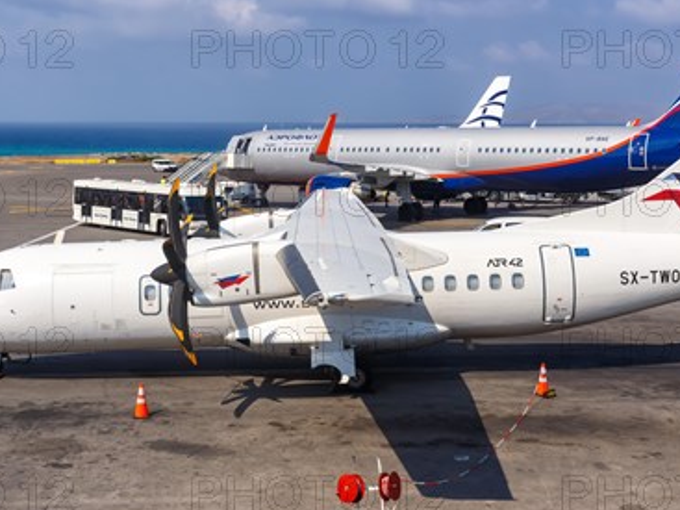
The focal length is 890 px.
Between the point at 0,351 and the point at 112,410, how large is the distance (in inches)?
148

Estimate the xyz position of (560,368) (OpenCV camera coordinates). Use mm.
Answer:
(5358, 2746, 21527)

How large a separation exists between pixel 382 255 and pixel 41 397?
8.67 metres

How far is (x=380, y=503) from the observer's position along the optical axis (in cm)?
1329

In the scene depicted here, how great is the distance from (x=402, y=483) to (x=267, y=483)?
2.24 meters

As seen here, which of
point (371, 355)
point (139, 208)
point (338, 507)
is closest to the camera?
point (338, 507)

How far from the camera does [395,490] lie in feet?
40.2

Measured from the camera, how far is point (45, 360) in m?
22.7

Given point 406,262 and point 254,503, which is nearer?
point 254,503

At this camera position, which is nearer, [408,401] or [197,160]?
[408,401]

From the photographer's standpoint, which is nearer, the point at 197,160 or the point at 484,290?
the point at 484,290

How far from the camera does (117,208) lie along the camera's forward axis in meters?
46.7

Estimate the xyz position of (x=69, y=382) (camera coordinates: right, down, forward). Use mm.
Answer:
(-6203, 2935, 20762)

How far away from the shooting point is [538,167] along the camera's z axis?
47300 mm

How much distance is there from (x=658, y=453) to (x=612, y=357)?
6897mm

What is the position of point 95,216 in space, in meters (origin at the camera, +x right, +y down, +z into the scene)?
(-12.93, -2.06, 47.77)

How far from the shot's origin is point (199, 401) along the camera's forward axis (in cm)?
1922

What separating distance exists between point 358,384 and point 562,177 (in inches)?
1214

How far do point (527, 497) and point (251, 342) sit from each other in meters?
7.44

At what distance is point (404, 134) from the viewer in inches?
2006

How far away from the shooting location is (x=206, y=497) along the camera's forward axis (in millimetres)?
14303

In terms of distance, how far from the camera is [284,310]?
1935 centimetres

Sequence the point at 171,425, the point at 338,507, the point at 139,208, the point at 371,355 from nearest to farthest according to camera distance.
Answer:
the point at 338,507 → the point at 171,425 → the point at 371,355 → the point at 139,208
